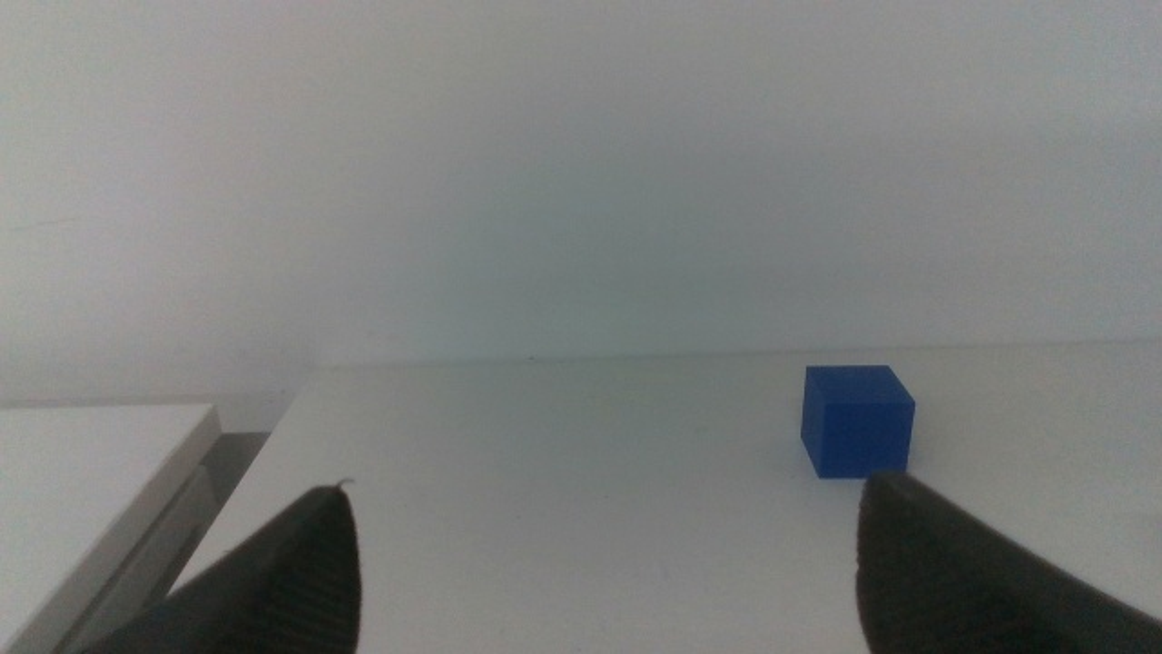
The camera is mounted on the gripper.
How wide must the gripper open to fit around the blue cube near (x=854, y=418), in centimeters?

Roughly 6.0 centimeters

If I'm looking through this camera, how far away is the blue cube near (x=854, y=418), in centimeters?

Roughly 46.2 centimeters

